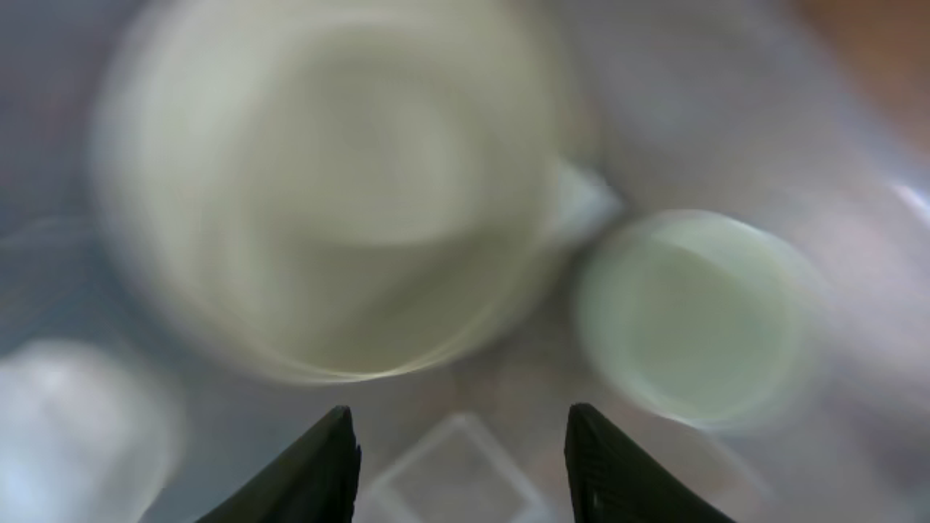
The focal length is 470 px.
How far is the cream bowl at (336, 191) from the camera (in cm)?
28.9
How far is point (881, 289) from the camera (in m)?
0.278
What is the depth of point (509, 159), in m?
0.242
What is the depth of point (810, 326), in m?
0.279
